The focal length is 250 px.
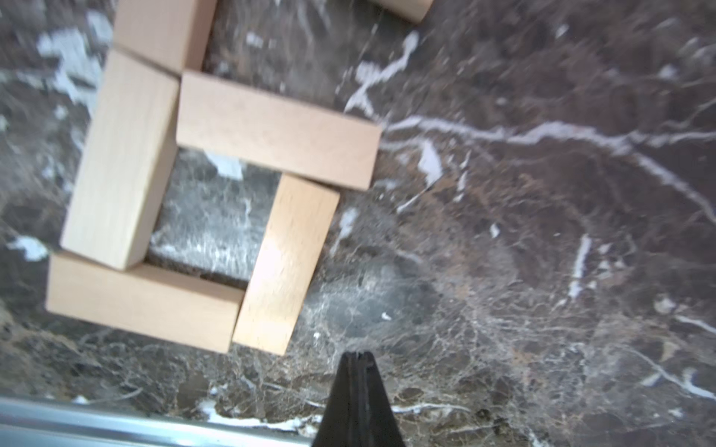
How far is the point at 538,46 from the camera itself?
5.06 inches

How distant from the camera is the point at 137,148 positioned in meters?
0.11

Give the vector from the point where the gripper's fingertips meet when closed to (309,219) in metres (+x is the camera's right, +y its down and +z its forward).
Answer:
(-0.023, -0.053, 0.030)

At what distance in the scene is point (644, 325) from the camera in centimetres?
17.0

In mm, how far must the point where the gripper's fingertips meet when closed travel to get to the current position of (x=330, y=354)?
69

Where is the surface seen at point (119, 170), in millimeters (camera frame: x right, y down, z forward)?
(-108, -23, 114)

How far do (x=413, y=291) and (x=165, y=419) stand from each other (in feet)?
0.57

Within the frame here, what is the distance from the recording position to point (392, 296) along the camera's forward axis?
0.15 metres

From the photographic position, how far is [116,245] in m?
0.12

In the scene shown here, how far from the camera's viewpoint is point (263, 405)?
0.531 ft

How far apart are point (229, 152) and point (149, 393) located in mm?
151

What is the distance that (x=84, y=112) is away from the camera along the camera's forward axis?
0.12 meters

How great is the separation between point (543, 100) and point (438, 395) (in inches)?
7.07

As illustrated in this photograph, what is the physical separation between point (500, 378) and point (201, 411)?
7.78 inches

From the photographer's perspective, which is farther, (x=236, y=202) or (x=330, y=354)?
(x=330, y=354)

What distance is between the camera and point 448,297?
15.5 cm

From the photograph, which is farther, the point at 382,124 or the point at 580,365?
the point at 580,365

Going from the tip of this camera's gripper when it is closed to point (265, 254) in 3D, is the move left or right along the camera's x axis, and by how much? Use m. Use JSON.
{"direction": "left", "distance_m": 0.046}

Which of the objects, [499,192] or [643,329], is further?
[643,329]

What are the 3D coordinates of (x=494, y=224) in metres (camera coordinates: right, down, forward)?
(0.082, 0.000, 0.147)

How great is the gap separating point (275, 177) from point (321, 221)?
0.03 m

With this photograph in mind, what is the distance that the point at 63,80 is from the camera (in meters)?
0.12

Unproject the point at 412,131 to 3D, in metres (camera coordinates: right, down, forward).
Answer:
(0.030, -0.046, 0.133)

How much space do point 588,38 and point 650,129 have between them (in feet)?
0.20

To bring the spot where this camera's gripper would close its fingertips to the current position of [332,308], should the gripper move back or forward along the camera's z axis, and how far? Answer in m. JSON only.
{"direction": "forward", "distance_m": 0.056}
